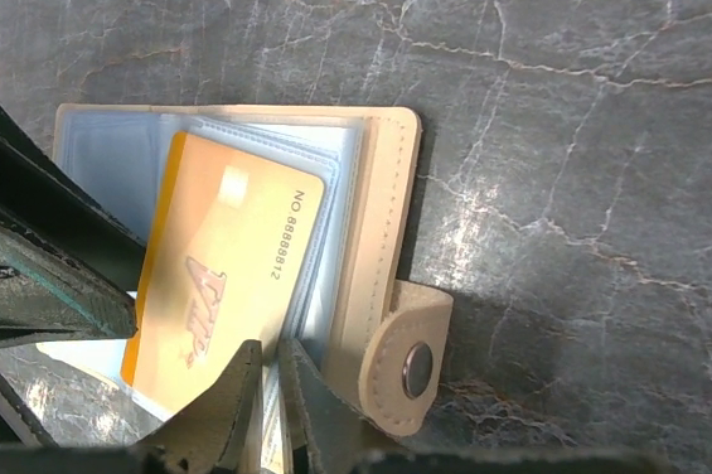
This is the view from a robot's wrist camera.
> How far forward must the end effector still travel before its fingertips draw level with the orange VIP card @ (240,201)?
Estimated 3.4 centimeters.
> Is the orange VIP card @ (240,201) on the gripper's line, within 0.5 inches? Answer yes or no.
No
